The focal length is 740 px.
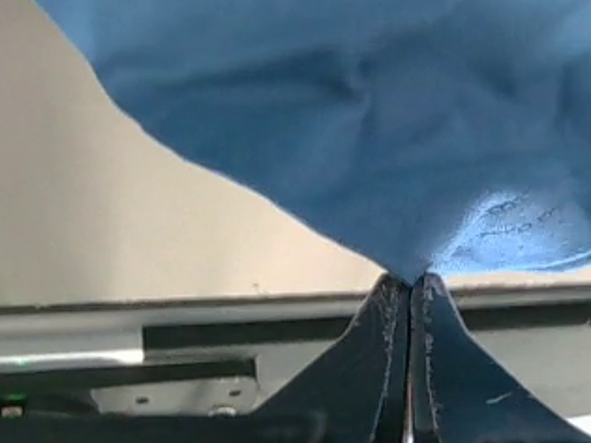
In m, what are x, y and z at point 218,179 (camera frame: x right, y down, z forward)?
(-0.024, -0.014, 0.241)

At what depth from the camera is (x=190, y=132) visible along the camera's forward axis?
204mm

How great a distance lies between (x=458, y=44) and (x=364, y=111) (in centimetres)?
3.3

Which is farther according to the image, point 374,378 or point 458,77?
point 458,77

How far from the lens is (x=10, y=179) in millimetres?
230

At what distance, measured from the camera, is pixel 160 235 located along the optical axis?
0.262 m

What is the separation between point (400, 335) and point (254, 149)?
10.6cm

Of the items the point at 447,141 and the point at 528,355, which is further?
the point at 528,355

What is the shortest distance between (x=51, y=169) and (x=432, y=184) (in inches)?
4.47

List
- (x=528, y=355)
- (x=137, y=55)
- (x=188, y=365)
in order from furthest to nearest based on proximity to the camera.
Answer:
1. (x=528, y=355)
2. (x=188, y=365)
3. (x=137, y=55)

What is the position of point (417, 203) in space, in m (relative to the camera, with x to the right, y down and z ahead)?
(0.033, -0.005, 0.194)

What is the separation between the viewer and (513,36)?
0.647 feet

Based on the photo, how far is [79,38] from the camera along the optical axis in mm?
188

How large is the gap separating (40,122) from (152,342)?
133 mm

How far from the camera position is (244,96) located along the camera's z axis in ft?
0.664

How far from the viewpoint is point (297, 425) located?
0.120ft

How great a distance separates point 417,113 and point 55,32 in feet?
0.311

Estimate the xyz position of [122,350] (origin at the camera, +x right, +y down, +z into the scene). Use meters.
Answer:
(-0.071, 0.053, 0.322)

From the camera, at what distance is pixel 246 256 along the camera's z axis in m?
0.278

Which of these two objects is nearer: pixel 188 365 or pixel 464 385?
pixel 464 385

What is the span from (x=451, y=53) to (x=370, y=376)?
133 mm

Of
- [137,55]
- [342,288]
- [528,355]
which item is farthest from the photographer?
[528,355]

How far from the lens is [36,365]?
0.320m
